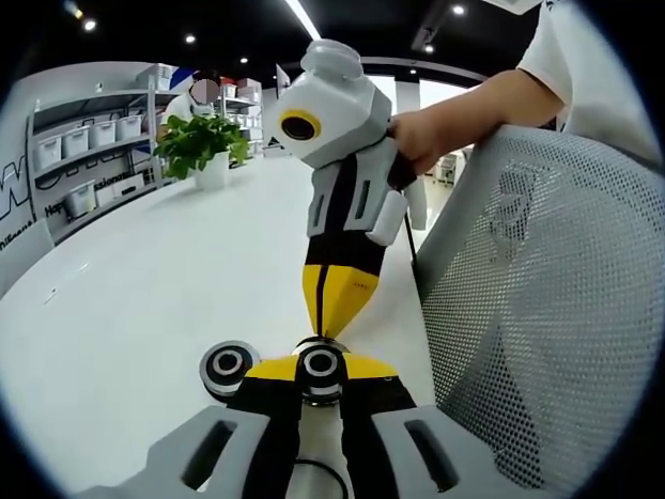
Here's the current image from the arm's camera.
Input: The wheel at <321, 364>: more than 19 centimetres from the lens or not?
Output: no
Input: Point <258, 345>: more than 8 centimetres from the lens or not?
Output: yes
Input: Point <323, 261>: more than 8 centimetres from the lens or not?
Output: yes
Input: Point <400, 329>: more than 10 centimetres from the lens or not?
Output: yes
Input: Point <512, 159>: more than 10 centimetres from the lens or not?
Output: yes
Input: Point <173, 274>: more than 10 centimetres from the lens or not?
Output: yes
